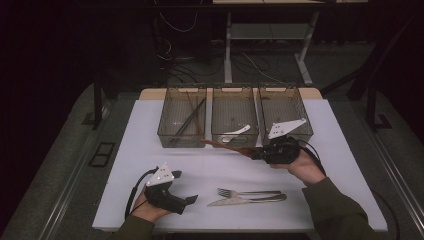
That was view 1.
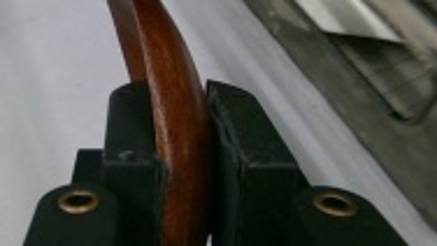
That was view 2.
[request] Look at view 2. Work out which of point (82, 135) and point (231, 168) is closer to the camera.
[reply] Point (231, 168)
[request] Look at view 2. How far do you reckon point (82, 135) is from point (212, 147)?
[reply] 139 mm
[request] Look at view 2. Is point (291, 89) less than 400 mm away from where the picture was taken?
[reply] Yes
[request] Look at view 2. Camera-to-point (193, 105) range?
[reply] 85 mm
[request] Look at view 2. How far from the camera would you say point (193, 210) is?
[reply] 77 mm
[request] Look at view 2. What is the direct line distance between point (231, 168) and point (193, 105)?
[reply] 14 mm
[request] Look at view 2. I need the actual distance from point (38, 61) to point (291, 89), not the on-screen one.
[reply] 118 mm
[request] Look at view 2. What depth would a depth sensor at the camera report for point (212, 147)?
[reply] 85 mm
